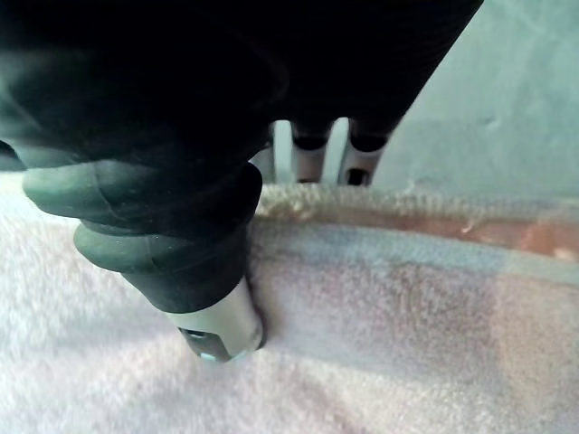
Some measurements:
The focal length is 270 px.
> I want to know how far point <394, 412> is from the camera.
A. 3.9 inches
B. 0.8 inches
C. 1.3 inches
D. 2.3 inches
A
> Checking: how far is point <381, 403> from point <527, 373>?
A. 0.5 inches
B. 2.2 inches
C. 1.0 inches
B
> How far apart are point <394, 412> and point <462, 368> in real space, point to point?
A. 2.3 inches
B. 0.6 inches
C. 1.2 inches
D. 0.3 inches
C
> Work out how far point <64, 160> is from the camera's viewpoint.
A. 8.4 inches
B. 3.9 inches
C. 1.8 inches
C
